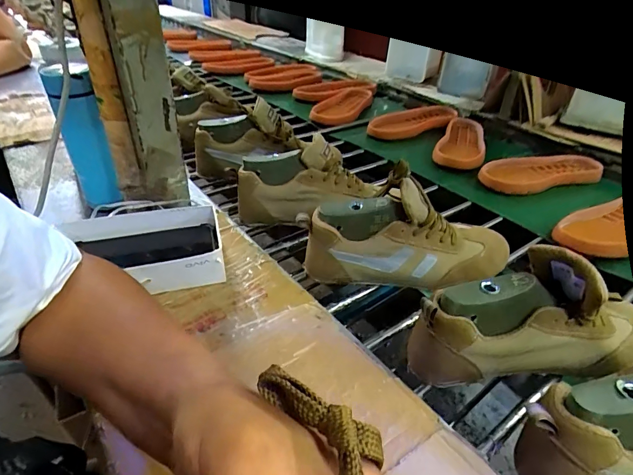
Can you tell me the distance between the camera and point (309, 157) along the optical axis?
58.8cm

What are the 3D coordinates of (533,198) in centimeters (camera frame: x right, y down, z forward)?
(44.2, -8.0, 78.9)

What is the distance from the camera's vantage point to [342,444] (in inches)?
5.89

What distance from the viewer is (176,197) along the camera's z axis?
53.1cm

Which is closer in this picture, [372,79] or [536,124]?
[536,124]

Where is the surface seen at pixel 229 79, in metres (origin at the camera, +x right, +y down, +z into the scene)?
(-0.274, -0.500, 1.223)

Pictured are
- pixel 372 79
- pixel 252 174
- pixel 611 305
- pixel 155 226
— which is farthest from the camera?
pixel 372 79

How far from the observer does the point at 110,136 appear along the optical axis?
1.590 ft

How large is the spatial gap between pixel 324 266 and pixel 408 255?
0.108 metres

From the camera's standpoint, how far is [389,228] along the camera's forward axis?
1.574ft

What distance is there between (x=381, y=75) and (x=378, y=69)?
2.9cm

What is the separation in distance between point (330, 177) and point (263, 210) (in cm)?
11.6

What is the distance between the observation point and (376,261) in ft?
1.618

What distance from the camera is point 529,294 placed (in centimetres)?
36.3

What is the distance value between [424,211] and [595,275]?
0.628ft

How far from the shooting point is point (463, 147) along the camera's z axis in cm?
96.1

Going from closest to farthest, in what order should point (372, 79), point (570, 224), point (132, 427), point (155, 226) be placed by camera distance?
1. point (132, 427)
2. point (155, 226)
3. point (570, 224)
4. point (372, 79)

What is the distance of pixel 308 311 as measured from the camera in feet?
1.422

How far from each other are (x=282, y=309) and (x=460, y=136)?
2.572 feet

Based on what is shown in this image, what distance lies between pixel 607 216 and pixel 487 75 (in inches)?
26.76

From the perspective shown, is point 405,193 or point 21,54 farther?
point 21,54

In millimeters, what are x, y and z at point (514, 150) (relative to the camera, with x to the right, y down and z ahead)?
(523, -228, 1019)

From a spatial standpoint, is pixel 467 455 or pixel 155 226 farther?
pixel 155 226
